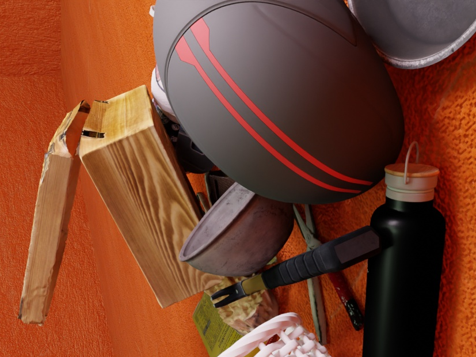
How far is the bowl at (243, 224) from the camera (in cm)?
56.7
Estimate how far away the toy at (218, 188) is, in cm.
76.2
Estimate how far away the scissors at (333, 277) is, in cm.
63.1
